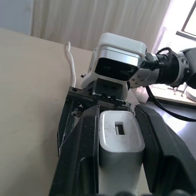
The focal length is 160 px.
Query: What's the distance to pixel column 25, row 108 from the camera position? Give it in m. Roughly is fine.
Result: 0.23 m.
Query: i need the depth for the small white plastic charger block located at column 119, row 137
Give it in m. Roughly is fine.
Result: 0.08 m.
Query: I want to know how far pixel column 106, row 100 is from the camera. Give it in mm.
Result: 194 mm.
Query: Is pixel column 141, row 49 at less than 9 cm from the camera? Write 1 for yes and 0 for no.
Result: 0
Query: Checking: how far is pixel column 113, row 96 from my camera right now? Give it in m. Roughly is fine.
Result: 0.20 m.
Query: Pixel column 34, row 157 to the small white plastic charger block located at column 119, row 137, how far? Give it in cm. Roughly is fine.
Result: 13 cm.
